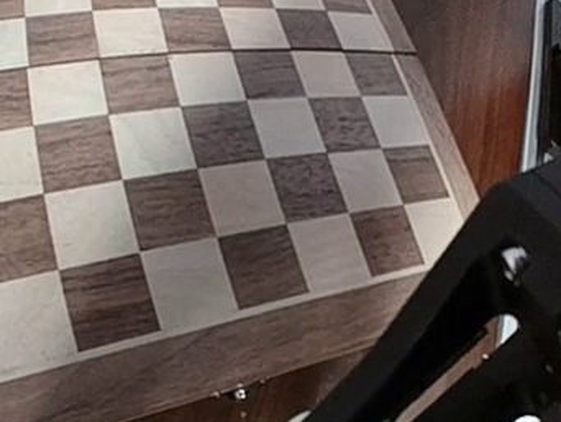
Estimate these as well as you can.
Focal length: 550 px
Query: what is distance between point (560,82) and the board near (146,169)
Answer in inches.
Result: 12.7 in.
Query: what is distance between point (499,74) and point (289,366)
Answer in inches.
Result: 10.9 in.
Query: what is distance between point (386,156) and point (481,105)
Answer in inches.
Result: 5.0 in.
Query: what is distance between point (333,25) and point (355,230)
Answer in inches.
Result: 4.7 in.
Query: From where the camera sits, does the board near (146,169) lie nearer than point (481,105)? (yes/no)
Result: Yes.
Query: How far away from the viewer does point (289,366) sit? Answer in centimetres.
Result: 20.2 cm.
